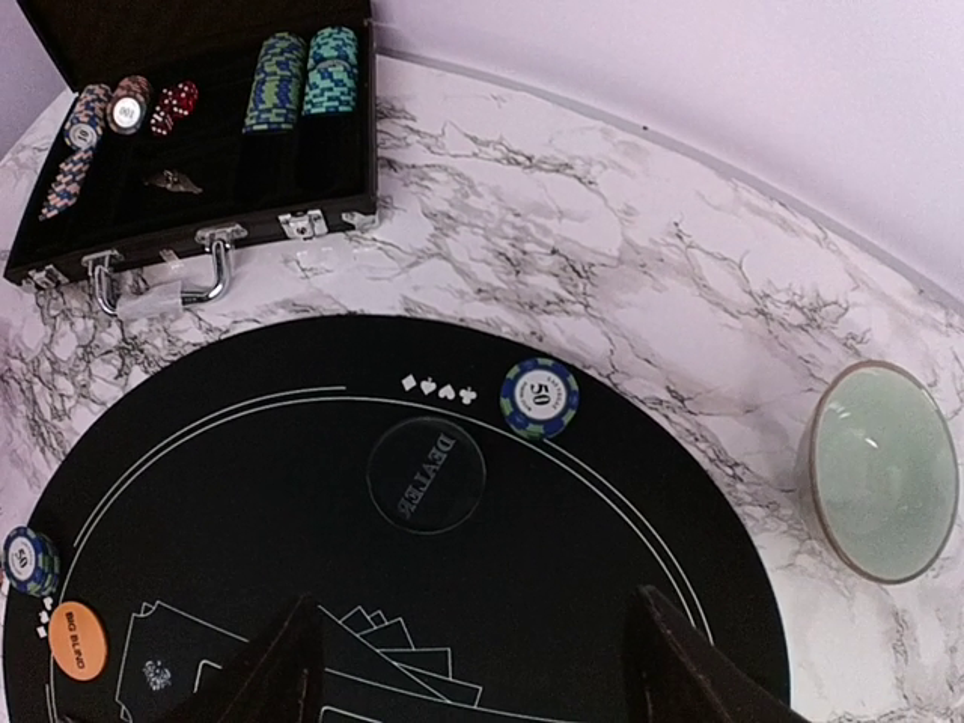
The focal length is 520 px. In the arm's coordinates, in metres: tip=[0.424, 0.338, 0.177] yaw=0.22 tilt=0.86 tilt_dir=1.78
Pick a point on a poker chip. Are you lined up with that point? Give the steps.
Poker chip: at (539, 390)
Spot straight below the gripper: (468, 591)
Error right in the picture: about 0.038 m
Error up in the picture: about 0.099 m
Picture right, in the arm's axes = (cos(yaw), sin(yaw)) = (cos(0.22), sin(0.22)) = (0.976, 0.218)
Picture up, in the arm's axes = (-sin(yaw), cos(yaw)) = (-0.218, 0.976)
Move = error right * picture right + error up * picture up = 0.038 * (0.976, 0.218) + 0.099 * (-0.218, 0.976) = (0.016, 0.105) m
New position = tip + move = (0.424, 0.338) + (0.016, 0.105) = (0.440, 0.443) m
Distance to move = sqrt(0.016^2 + 0.105^2) = 0.106 m
Lined up (within 0.02 m)? 0.106 >= 0.02, so no
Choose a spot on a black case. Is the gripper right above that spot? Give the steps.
Black case: at (306, 181)
Spot straight below the gripper: (468, 591)
Error right in the picture: about -0.101 m
Error up in the picture: about 0.239 m
Picture right, in the arm's axes = (cos(yaw), sin(yaw)) = (cos(0.22), sin(0.22)) = (0.976, 0.218)
Picture up, in the arm's axes = (-sin(yaw), cos(yaw)) = (-0.218, 0.976)
Move = error right * picture right + error up * picture up = -0.101 * (0.976, 0.218) + 0.239 * (-0.218, 0.976) = (-0.151, 0.211) m
New position = tip + move = (0.424, 0.338) + (-0.151, 0.211) = (0.273, 0.549) m
Distance to move = sqrt((-0.151)^2 + 0.211^2) = 0.259 m
Lined up (within 0.02 m)? 0.259 >= 0.02, so no
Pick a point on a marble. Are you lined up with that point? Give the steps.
Marble: at (539, 226)
Spot straight below the gripper: (468, 591)
Error right in the picture: about 0.049 m
Error up in the picture: about 0.218 m
Picture right, in the arm's axes = (cos(yaw), sin(yaw)) = (cos(0.22), sin(0.22)) = (0.976, 0.218)
Picture up, in the arm's axes = (-sin(yaw), cos(yaw)) = (-0.218, 0.976)
Move = error right * picture right + error up * picture up = 0.049 * (0.976, 0.218) + 0.218 * (-0.218, 0.976) = (0.000, 0.223) m
New position = tip + move = (0.424, 0.338) + (0.000, 0.223) = (0.424, 0.561) m
Distance to move = sqrt(0.000^2 + 0.223^2) = 0.223 m
Lined up (within 0.02 m)? 0.223 >= 0.02, so no
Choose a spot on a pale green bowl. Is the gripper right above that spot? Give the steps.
Pale green bowl: at (878, 445)
Spot straight below the gripper: (468, 591)
Error right in the picture: about 0.242 m
Error up in the picture: about 0.055 m
Picture right, in the arm's axes = (cos(yaw), sin(yaw)) = (cos(0.22), sin(0.22)) = (0.976, 0.218)
Picture up, in the arm's axes = (-sin(yaw), cos(yaw)) = (-0.218, 0.976)
Move = error right * picture right + error up * picture up = 0.242 * (0.976, 0.218) + 0.055 * (-0.218, 0.976) = (0.224, 0.106) m
New position = tip + move = (0.424, 0.338) + (0.224, 0.106) = (0.648, 0.444) m
Distance to move = sqrt(0.224^2 + 0.106^2) = 0.248 m
Lined up (within 0.02 m)? 0.248 >= 0.02, so no
